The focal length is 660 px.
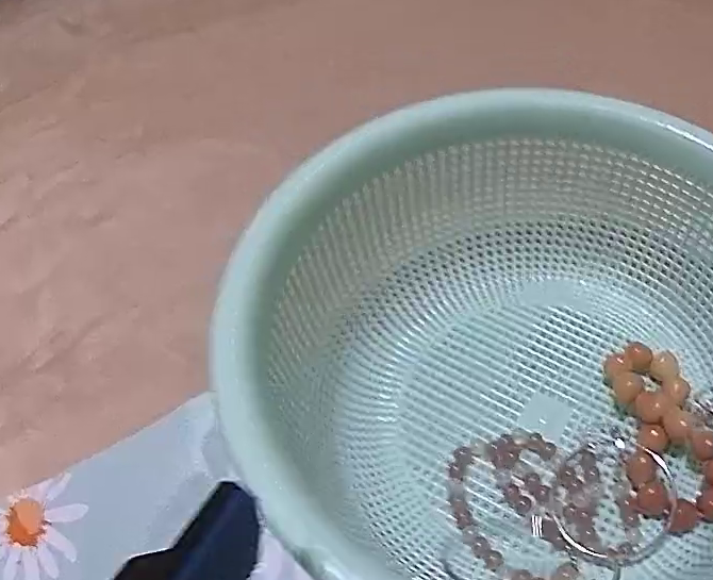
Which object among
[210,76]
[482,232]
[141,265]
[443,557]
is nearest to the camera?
[443,557]

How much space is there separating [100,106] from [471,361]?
0.381 m

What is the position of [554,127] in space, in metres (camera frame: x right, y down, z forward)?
(0.075, -0.064, 0.241)

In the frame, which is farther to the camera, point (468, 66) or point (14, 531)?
point (468, 66)

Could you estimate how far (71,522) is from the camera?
0.244m

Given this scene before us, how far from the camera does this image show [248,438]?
0.162 m

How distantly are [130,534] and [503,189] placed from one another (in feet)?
0.668

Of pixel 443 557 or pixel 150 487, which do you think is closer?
pixel 443 557

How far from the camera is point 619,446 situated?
8.67 inches

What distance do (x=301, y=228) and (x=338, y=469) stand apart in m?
0.083

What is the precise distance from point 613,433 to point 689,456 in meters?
0.030

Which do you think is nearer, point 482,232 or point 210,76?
point 482,232

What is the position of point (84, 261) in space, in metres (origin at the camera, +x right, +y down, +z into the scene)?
(-0.157, -0.017, 0.353)

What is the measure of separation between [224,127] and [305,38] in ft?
0.403

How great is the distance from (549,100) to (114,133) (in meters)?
0.328

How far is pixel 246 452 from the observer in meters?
0.159

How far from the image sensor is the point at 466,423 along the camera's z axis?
23.7 centimetres

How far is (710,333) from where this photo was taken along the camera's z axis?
0.237 meters

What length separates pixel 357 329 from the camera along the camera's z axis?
0.256 m

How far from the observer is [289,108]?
417 mm

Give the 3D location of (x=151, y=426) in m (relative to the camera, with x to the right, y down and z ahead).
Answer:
(-0.086, 0.054, 0.257)

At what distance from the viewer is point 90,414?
0.909 ft

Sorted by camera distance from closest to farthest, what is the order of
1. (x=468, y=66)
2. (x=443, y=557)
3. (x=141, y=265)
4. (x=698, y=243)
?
(x=443, y=557) → (x=698, y=243) → (x=141, y=265) → (x=468, y=66)
